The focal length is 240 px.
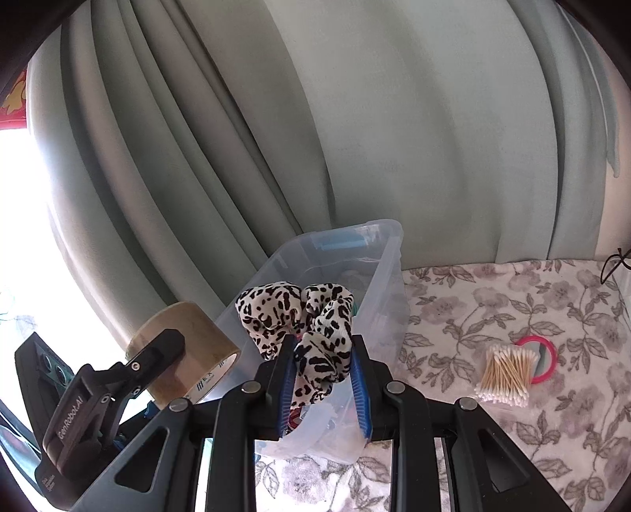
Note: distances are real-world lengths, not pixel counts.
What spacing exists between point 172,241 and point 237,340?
0.15 meters

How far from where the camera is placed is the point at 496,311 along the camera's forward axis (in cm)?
29.1

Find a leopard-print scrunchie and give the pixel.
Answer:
(304, 327)

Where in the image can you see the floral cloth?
(572, 315)

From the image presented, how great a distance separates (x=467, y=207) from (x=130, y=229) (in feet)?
1.55

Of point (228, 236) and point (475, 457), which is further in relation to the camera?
point (228, 236)

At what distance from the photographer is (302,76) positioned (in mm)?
241

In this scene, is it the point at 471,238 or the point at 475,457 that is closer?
the point at 475,457

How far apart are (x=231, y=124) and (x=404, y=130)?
0.28 meters

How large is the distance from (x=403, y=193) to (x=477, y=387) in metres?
0.29

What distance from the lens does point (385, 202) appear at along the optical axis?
1.184ft

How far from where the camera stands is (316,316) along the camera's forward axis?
145 mm

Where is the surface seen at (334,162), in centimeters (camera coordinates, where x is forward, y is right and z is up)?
(33.9, 2.2, 17.4)

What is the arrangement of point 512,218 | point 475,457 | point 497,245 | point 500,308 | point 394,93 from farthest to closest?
1. point 497,245
2. point 500,308
3. point 512,218
4. point 394,93
5. point 475,457

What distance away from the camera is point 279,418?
0.07 metres

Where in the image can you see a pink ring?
(546, 356)

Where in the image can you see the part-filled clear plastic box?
(379, 283)

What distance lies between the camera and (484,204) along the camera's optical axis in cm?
29.8

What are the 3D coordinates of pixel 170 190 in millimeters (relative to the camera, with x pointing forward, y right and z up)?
(280, -211, 124)

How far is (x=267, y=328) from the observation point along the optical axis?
5.85 inches

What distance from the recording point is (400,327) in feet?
1.08
